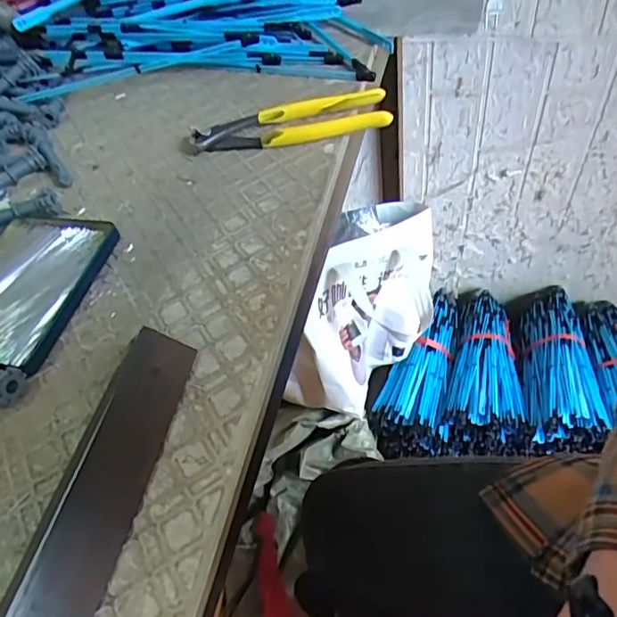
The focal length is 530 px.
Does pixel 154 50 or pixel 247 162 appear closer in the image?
pixel 247 162

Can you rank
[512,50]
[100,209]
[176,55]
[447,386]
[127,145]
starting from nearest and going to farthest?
[100,209] < [127,145] < [176,55] < [512,50] < [447,386]

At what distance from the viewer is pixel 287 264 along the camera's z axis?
0.358 meters

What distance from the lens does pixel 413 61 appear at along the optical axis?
0.710 m

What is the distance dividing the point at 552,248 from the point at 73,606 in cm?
90.3

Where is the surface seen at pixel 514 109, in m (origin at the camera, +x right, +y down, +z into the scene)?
(0.282, -0.274, 0.730)

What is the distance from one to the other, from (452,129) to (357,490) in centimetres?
56.3

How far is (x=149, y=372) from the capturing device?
30.1 cm

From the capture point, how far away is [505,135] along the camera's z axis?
30.45 inches

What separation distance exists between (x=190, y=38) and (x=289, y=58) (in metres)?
0.107

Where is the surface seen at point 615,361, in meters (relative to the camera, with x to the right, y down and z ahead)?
(0.516, 0.089, 0.893)

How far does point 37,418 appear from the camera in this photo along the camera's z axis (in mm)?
312

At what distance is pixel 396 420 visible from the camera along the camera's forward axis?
0.894 meters

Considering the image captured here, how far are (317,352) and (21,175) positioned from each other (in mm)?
459

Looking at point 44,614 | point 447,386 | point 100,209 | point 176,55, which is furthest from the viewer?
point 447,386

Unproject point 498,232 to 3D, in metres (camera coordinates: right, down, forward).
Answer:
(0.333, -0.134, 0.931)

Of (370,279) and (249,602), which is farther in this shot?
(249,602)

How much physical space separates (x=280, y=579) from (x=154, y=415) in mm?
701

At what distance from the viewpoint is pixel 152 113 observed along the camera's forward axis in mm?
503

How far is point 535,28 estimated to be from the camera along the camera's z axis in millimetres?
640

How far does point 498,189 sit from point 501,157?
6.5 centimetres

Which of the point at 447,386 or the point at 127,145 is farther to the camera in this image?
the point at 447,386

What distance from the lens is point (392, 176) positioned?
92.3cm
